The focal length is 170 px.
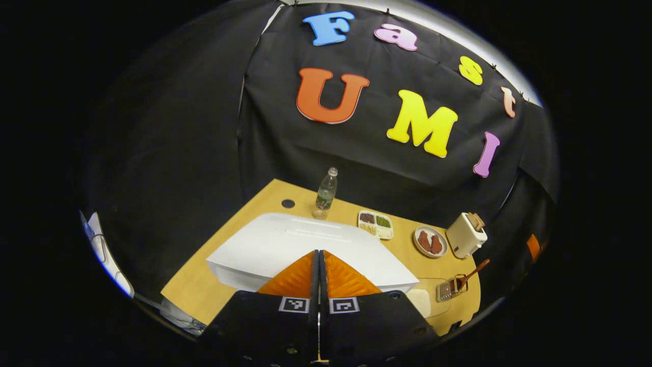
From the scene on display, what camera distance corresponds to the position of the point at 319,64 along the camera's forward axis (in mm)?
529

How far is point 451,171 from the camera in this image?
667 millimetres

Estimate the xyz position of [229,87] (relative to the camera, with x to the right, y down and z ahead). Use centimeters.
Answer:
(-42.4, -49.0, 50.0)

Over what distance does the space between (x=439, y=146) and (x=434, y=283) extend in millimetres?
685

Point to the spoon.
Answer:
(483,264)

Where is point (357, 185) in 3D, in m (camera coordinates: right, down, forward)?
(0.159, 0.002, 0.799)

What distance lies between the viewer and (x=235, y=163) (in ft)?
2.494

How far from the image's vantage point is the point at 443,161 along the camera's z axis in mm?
664

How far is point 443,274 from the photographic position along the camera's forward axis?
1.318 feet

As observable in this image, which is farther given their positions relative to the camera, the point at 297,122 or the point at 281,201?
the point at 297,122

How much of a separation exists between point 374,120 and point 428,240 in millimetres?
636

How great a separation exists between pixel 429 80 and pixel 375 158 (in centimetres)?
53.3

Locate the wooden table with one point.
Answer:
(204,285)

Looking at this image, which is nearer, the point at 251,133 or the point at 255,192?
the point at 251,133

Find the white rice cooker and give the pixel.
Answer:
(305, 250)

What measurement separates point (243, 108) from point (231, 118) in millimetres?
87

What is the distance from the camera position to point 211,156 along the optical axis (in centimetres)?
60.7

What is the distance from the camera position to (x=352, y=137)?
2.260ft

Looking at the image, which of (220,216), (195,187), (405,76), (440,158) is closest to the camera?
(405,76)

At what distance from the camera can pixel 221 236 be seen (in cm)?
38.5

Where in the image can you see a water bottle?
[326, 191]
